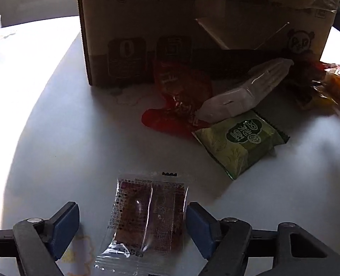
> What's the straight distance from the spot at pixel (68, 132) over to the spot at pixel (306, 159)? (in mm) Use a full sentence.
In the real scene, the spot at pixel (68, 132) and the spot at pixel (306, 159) are separated by 207 mm, point to point.
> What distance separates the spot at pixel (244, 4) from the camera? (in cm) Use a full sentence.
Seen from the camera, the spot at pixel (244, 4) lies at a depth of 21.9 cm.
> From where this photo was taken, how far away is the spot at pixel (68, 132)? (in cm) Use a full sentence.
The distance from the camera to the spot at pixel (68, 132) is 21.1 cm.
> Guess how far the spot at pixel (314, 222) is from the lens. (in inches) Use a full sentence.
The estimated depth of the spot at pixel (314, 222) from the camera is 6.7 in.
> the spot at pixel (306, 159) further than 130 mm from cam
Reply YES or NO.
YES
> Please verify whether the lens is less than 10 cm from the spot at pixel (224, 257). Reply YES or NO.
YES
